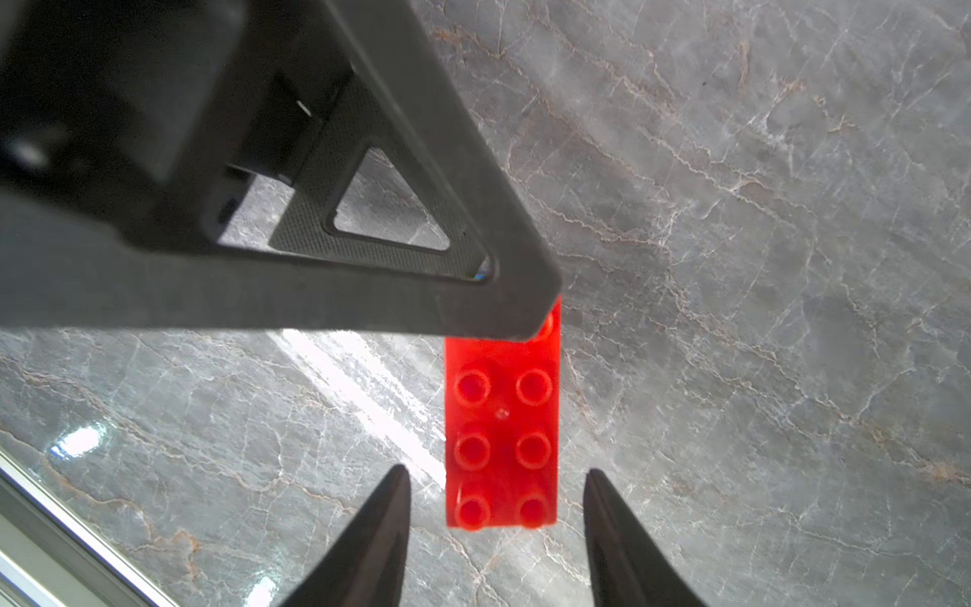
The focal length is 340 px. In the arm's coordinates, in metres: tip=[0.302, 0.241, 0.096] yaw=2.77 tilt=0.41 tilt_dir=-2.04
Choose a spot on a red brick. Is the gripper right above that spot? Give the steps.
Red brick: pixel (501, 421)
Spot straight below the gripper: (496, 488)
Error right in the picture ≈ 0.001 m
Error up in the picture ≈ 0.021 m
Picture right, in the arm's axes = (cos(yaw), sin(yaw)) = (cos(2.77), sin(2.77)) = (-0.932, 0.363)
Picture up, in the arm's axes = (-sin(yaw), cos(yaw)) = (-0.363, -0.932)
Move = error right * picture right + error up * picture up = 0.001 * (-0.932, 0.363) + 0.021 * (-0.363, -0.932) = (-0.009, -0.019) m
Goal = tip + move = (0.302, 0.241) + (-0.009, -0.019) = (0.293, 0.222) m
Distance to move = sqrt((-0.009)^2 + (-0.019)^2) = 0.021 m
Lined up (within 0.02 m)? 0.021 >= 0.02, so no
